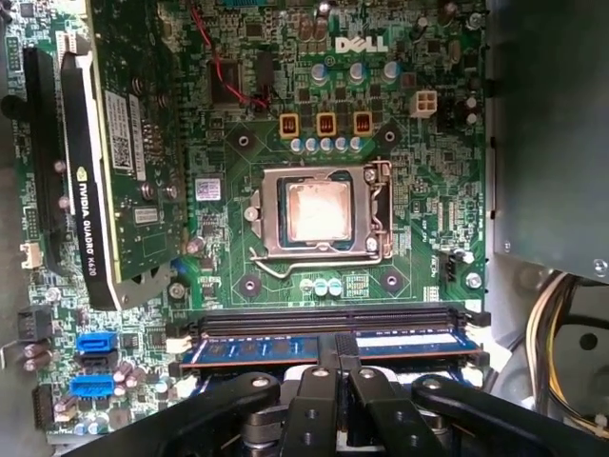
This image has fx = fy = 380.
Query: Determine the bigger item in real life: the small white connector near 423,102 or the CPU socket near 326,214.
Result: the CPU socket
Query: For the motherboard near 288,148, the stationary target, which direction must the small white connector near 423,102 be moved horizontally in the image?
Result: left
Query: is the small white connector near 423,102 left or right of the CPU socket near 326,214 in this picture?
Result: right
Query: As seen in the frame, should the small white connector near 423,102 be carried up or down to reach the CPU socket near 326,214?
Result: down
